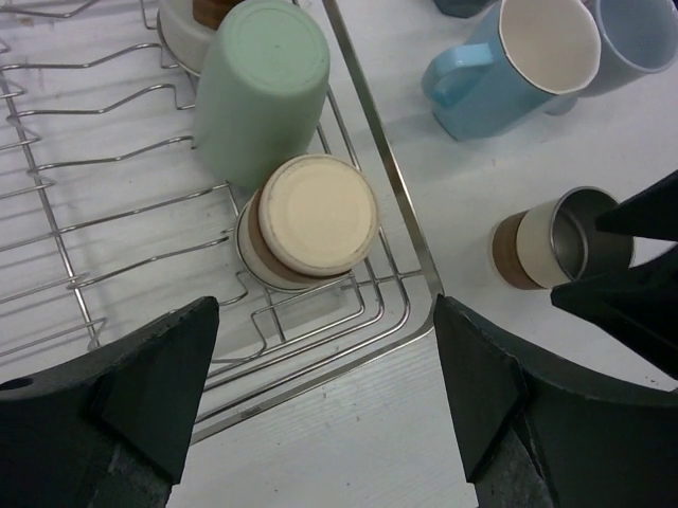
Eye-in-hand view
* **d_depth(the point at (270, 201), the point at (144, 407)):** 11.1 centimeters
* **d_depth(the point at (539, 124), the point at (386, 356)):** 7.3 centimeters
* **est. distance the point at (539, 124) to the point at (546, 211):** 14.7 centimeters
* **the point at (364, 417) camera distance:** 31.4 centimeters
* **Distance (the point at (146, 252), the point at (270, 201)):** 13.6 centimeters
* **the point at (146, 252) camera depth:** 29.0 centimeters
